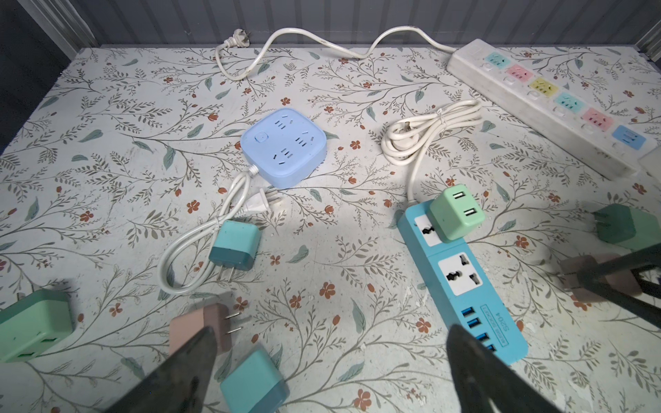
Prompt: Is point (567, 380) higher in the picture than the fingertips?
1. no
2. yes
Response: 1

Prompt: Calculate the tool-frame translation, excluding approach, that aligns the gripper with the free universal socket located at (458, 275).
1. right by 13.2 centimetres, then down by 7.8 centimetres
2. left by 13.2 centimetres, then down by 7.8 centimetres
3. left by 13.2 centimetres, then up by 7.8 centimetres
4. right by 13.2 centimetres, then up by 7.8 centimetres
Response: 1

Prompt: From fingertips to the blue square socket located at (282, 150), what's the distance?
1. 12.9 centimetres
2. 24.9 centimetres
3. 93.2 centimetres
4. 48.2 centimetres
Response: 2

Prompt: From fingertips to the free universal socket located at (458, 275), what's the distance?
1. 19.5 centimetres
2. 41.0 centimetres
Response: 1

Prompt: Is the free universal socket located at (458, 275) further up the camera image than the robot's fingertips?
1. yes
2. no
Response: 1

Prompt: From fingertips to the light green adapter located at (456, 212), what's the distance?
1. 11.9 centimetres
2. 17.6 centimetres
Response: 2

